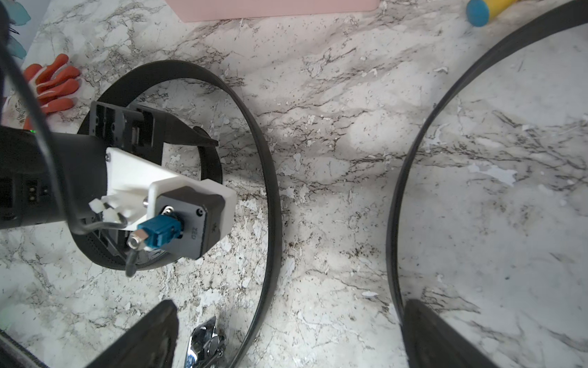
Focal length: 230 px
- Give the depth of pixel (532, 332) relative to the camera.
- Depth: 17.5 cm.
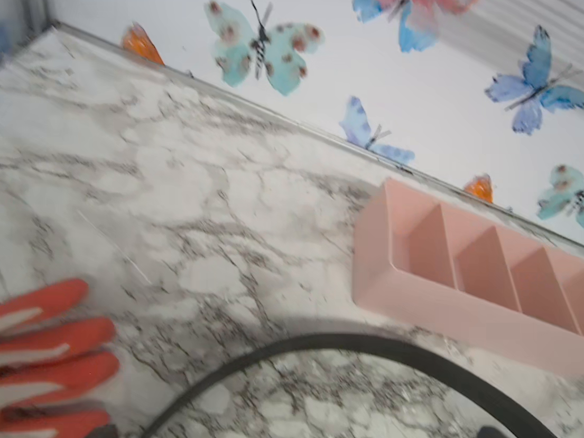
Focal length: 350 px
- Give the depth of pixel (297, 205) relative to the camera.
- Depth: 41.0 cm.
